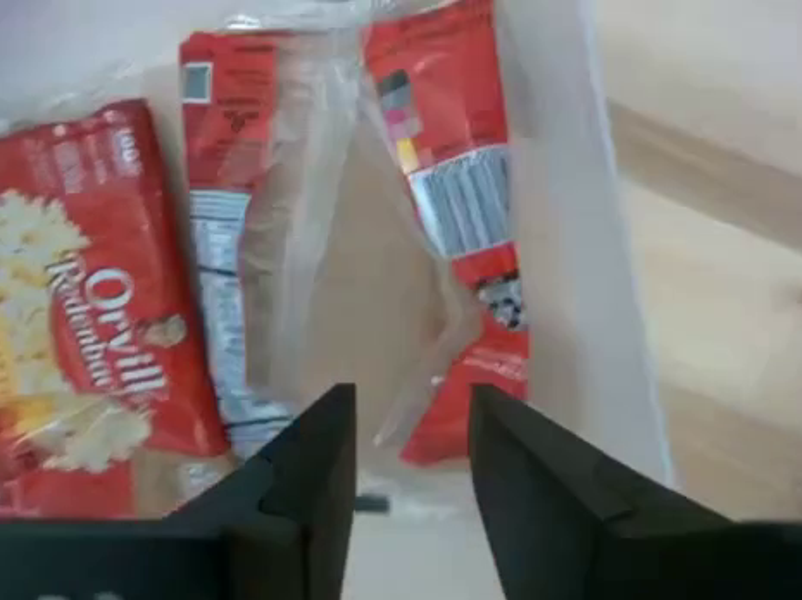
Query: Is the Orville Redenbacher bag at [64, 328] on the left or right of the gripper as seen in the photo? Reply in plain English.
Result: Left, no doubt.
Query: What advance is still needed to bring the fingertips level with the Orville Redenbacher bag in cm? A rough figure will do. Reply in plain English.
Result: The Orville Redenbacher bag is 9 centimeters ahead.
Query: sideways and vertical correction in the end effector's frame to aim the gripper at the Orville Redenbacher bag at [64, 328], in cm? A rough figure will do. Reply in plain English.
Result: It's 12 centimeters left and 2 centimeters down.
